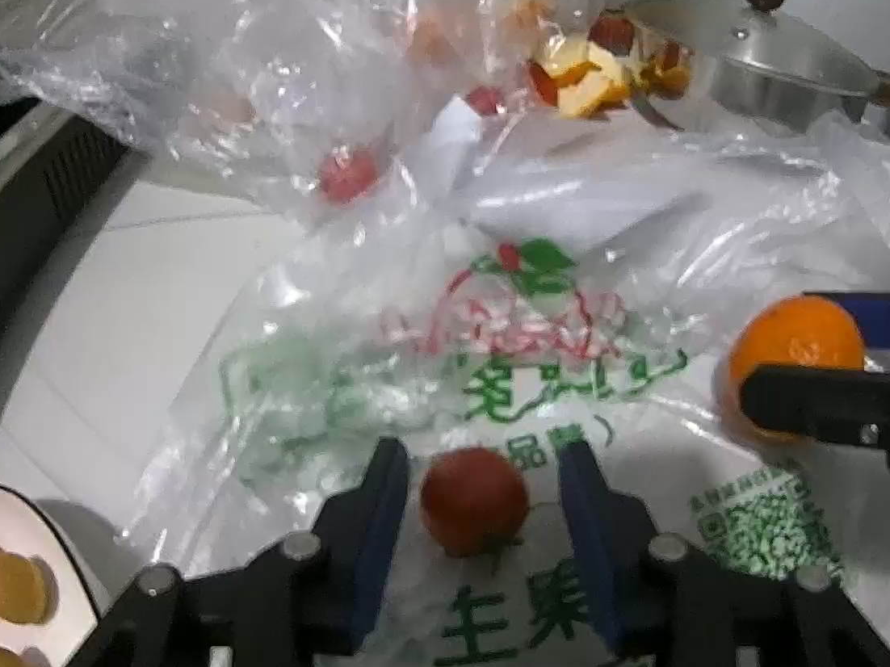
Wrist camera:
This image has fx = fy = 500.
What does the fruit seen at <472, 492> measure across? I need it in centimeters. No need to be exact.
Roughly 3 centimetres.
